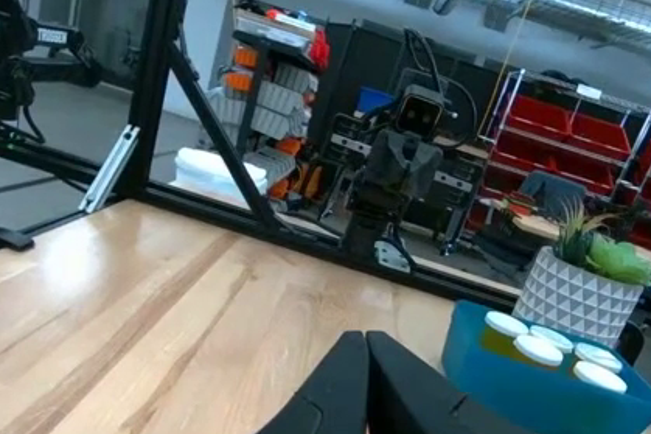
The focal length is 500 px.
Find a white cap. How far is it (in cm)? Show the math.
Pixel: (595, 375)
Opposite edges: (573, 367), (626, 385)
Apparent span = sqrt((626 - 573)^2 + (385 - 367)^2) = 56 px
True span ≈ 4.8 cm
Depth = focal length * true span / apparent span = 500 * 4.8 / 56 = 42.9 cm
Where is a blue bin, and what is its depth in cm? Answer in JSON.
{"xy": [570, 411], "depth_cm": 44.7}
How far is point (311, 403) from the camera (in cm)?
7.2
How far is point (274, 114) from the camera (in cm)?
275.9
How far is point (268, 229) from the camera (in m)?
0.766
